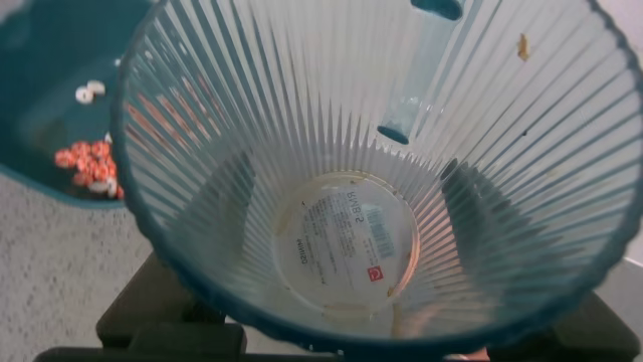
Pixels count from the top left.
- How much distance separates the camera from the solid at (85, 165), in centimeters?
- About 31.0 centimeters.
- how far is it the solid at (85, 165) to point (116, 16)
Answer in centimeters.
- 15.0 centimeters or so.
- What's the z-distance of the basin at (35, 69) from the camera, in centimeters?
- 29.8 centimeters or so.
